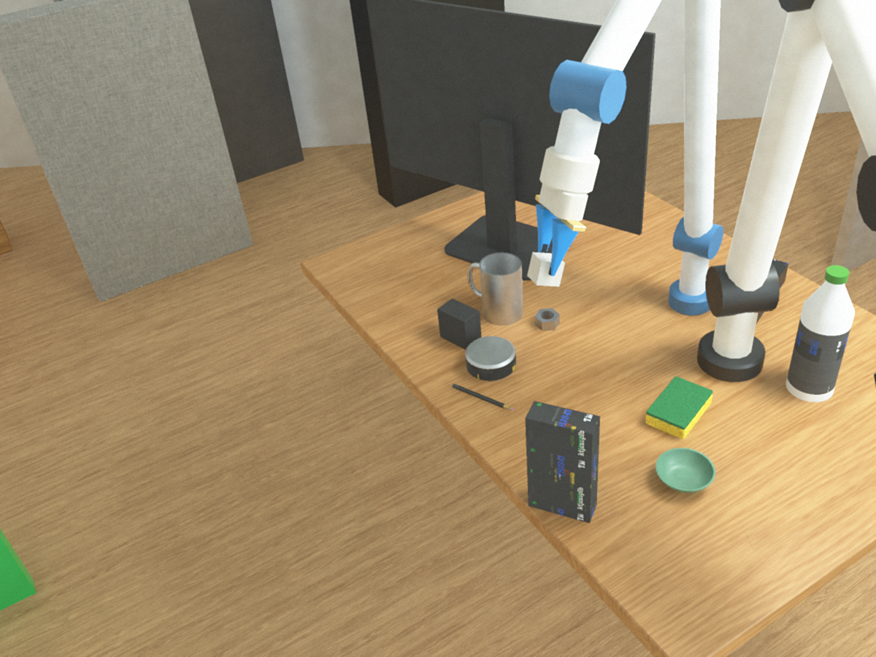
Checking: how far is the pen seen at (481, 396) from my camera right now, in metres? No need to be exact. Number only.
1.4
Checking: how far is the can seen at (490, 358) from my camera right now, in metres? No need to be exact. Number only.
1.4
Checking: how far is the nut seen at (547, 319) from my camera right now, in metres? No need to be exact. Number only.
1.5
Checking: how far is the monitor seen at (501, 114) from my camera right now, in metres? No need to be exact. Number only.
1.5
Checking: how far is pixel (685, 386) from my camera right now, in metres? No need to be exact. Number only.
1.3
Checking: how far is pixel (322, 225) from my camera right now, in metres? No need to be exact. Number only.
3.6
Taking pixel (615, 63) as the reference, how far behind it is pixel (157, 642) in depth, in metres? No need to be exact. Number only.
1.1
